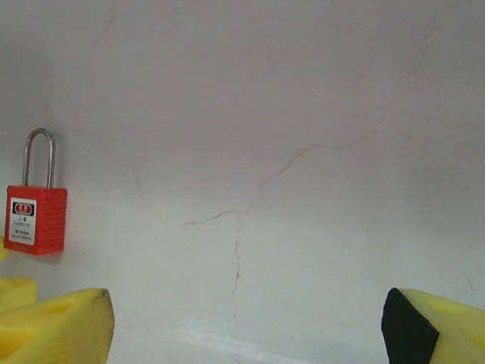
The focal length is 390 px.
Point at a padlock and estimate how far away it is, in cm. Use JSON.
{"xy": [36, 207], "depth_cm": 25.5}
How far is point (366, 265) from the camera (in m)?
0.185
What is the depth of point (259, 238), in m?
0.208
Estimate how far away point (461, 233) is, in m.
0.168
